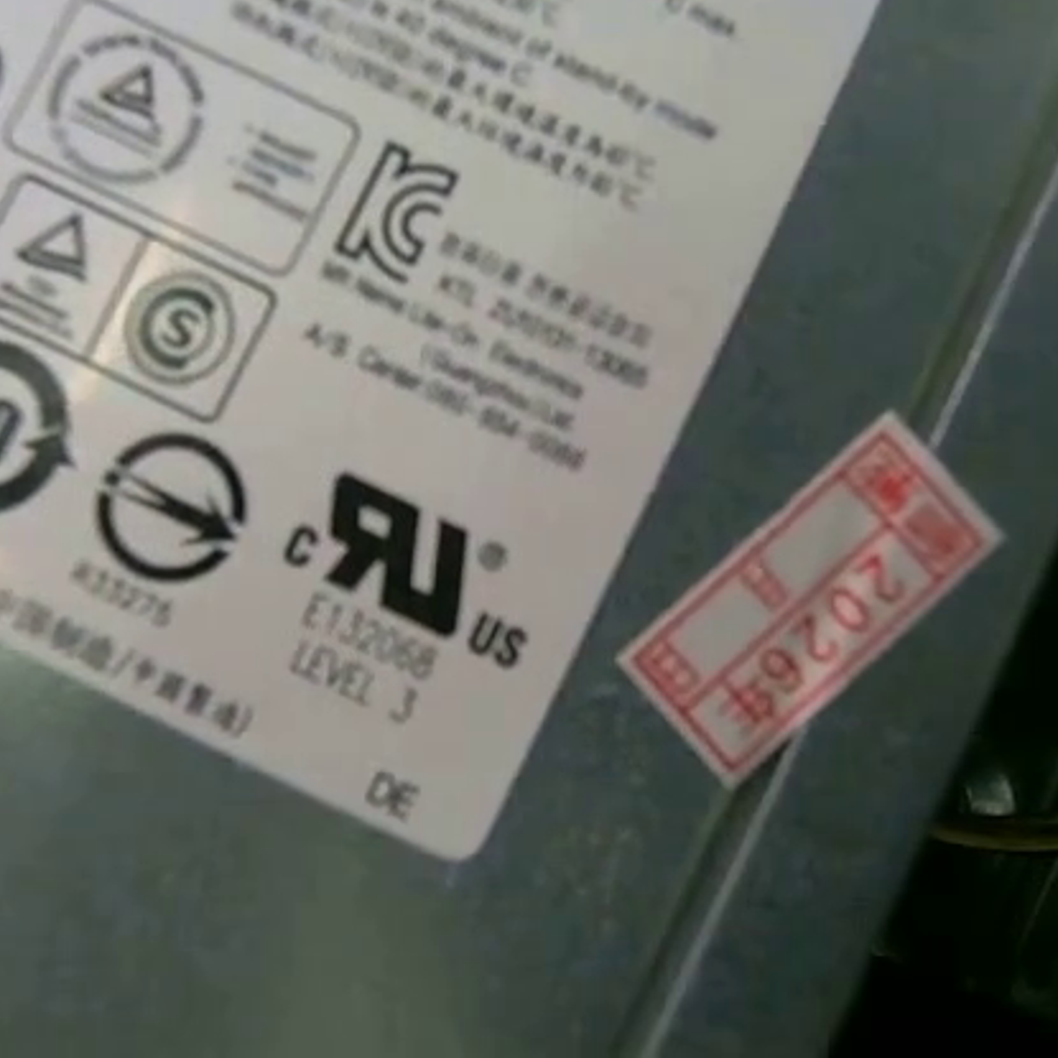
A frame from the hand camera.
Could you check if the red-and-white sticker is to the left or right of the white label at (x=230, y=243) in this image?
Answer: right
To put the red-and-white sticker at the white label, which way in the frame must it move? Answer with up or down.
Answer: up
